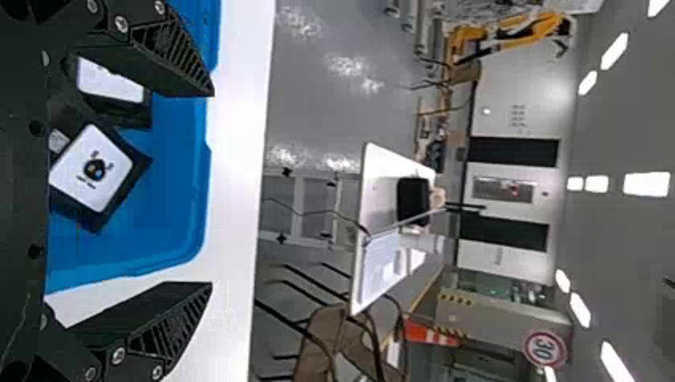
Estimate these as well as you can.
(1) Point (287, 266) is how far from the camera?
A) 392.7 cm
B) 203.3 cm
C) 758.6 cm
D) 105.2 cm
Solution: B
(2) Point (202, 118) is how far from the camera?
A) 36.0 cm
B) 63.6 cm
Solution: A
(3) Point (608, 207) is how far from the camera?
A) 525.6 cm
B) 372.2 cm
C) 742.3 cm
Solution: A
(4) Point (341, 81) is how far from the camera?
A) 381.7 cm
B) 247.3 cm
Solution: B
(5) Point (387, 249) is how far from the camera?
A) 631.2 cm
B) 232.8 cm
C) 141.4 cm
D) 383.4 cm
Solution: C
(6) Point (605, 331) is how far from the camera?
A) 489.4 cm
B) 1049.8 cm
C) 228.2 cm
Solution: A
